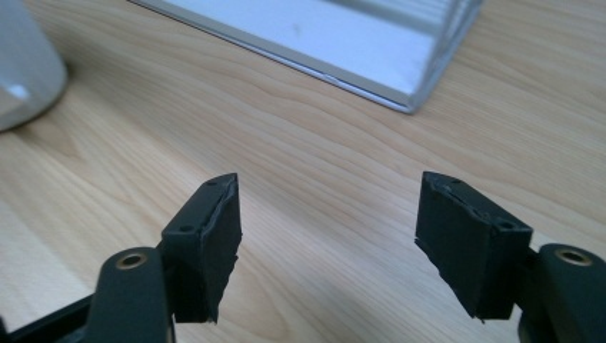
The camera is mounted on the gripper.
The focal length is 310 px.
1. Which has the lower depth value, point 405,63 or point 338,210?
point 338,210
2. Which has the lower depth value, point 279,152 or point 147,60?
point 279,152
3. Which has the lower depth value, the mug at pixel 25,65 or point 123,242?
point 123,242
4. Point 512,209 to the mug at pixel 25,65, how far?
28 cm
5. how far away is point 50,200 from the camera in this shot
16 cm
